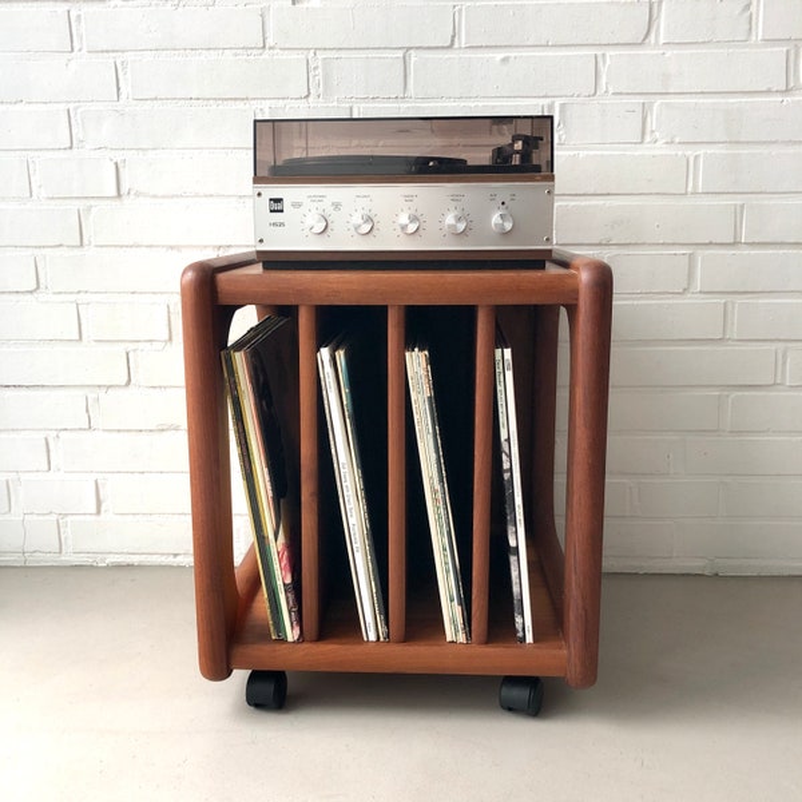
Find the distance between the clear plastic lid and the camera.
a: 3.51 m
b: 0.42 m
c: 0.86 m
d: 1.74 m

d

Tell me the distance from the viewpoint to the bottom shelf.
a: 0.88 m
b: 6.30 m
c: 3.27 m
d: 1.70 m

d

How far apart are the clear plastic lid seen at x=404, y=147 and the bottom shelf seen at x=412, y=650 in real space, point to point?
a: 0.60 m
b: 0.42 m

a

Give me the direct distance from the turntable seen at x=404, y=189 to the silver amplifier faceplate seen at x=404, y=215.

0.03 m

Estimate the real-world distance between the spot at x=222, y=75 and the spot at x=229, y=118.
a: 0.04 m
b: 0.06 m

b

Can you measure the spot at x=717, y=78 to the spot at x=270, y=139?
a: 0.39 m
b: 0.22 m
c: 0.69 m
d: 0.13 m

c

what is distance of the silver amplifier faceplate to the camera
a: 0.56 m
b: 1.65 m
c: 1.15 m
d: 0.80 m

b

Give the depth of the turntable relative to the camera.
a: 0.86 m
b: 1.64 m

b

